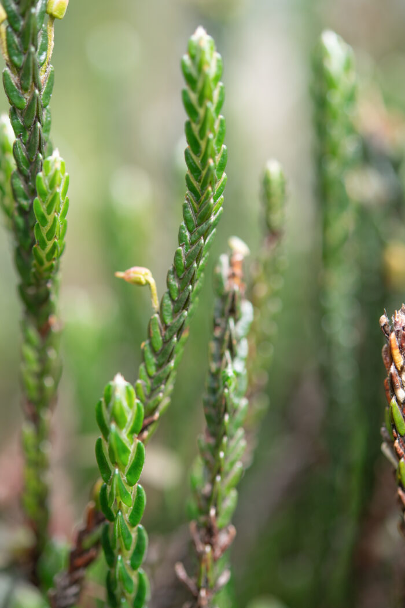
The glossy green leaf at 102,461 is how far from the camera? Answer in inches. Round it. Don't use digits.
three inches

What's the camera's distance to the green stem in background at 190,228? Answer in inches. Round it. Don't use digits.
three inches

